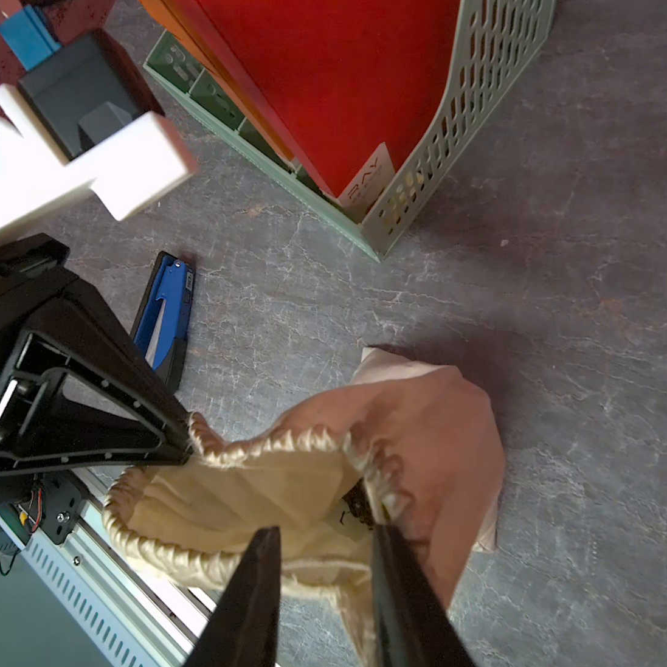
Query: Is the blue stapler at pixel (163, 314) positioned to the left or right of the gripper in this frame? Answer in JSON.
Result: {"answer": "left"}
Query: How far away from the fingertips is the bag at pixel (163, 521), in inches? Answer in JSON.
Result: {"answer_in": 3.6}
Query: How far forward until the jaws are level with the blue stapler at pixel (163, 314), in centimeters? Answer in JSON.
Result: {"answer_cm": 35.8}
